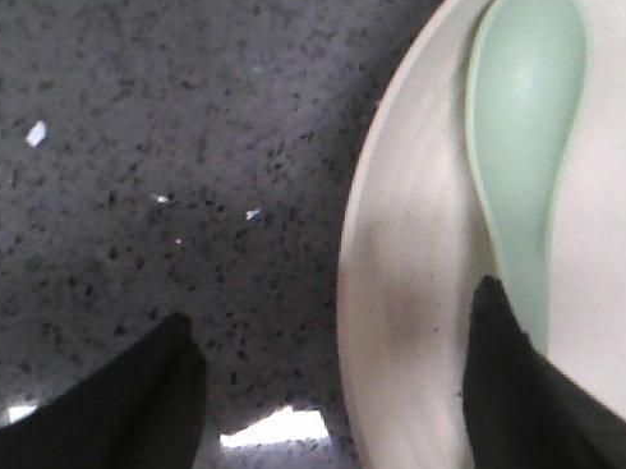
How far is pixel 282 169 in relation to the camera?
0.594 ft

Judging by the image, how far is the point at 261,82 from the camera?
18.1 cm

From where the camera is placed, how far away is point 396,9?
0.189 meters

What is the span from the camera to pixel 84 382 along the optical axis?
0.091 meters

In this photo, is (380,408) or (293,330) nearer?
(380,408)

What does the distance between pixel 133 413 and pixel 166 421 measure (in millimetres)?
13

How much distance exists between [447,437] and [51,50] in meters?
0.153

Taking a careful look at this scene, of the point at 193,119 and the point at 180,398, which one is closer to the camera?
the point at 180,398

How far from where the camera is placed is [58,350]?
0.557 feet

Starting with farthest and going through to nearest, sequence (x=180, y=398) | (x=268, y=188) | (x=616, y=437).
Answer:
(x=268, y=188)
(x=180, y=398)
(x=616, y=437)

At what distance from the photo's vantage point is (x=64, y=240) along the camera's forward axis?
0.171 meters

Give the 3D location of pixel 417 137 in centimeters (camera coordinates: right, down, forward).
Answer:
(2.8, -2.6, 16.7)

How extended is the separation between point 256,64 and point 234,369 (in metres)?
0.087

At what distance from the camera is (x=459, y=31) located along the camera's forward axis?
0.535 ft

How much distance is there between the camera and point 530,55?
0.169 m

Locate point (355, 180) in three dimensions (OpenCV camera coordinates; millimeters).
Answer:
(10, -13, 151)

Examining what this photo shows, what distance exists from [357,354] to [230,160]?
6.5 cm

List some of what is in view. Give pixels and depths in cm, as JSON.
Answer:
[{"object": "plate", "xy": [381, 277], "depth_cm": 16.7}, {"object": "spoon", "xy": [528, 113], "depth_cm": 17.2}]
